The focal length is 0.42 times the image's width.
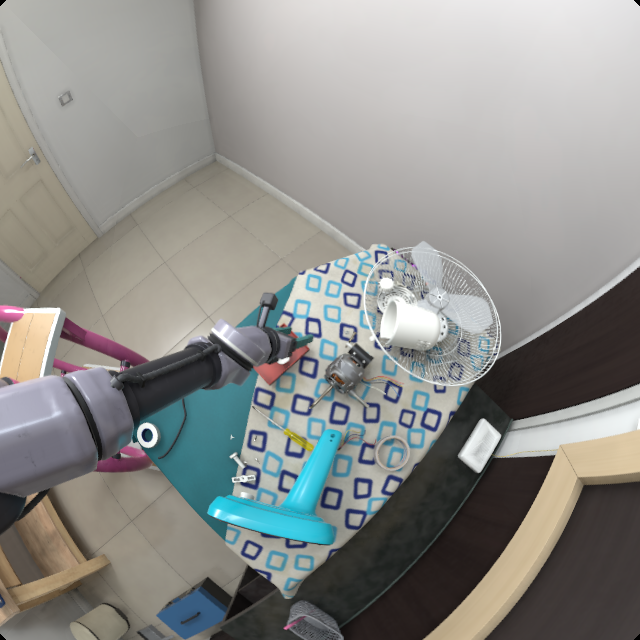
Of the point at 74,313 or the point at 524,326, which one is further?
the point at 74,313

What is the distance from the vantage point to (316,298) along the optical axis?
2.552 feet

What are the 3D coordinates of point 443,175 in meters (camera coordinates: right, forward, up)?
(0.526, 0.954, 0.616)

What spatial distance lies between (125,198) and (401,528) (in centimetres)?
278.8

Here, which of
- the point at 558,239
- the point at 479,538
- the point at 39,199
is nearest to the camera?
the point at 479,538

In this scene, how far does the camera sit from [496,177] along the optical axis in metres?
0.781

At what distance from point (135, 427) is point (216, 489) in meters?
0.477

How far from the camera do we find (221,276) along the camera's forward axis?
1.650 m

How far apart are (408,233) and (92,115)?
2300mm

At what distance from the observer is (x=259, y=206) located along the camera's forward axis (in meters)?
1.944

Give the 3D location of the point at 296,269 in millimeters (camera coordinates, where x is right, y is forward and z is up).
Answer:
(-151, 1709, 324)

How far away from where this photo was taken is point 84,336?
1.750 ft

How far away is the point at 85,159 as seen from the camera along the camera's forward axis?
3.939ft

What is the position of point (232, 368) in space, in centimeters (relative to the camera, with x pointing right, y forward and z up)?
(-11.4, 33.6, -6.3)

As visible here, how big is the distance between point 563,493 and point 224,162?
2962 millimetres

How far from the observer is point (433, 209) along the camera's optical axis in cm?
111.8

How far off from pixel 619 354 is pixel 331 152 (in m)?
1.560

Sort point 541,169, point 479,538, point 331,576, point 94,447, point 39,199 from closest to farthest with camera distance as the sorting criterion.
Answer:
point 94,447, point 479,538, point 331,576, point 541,169, point 39,199

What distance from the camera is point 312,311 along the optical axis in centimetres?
75.9

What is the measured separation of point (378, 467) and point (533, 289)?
1.030 metres

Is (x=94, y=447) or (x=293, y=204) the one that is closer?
(x=94, y=447)

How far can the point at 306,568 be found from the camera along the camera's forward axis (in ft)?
1.518

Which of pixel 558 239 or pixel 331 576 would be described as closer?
pixel 331 576
